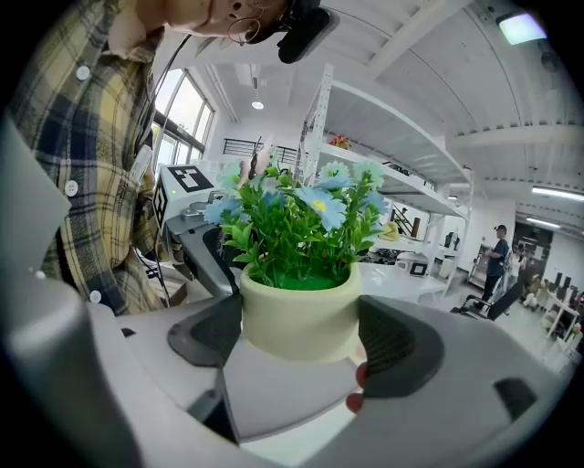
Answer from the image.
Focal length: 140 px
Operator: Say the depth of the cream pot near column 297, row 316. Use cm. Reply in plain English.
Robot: The z-distance from the camera to the cream pot near column 297, row 316 is 7.6 centimetres.
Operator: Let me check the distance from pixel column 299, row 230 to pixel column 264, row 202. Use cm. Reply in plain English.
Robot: Going straight from pixel column 299, row 230 to pixel column 264, row 202 covers 3.3 centimetres.
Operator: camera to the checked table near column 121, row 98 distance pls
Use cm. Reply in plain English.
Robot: The camera can't see the checked table from here.
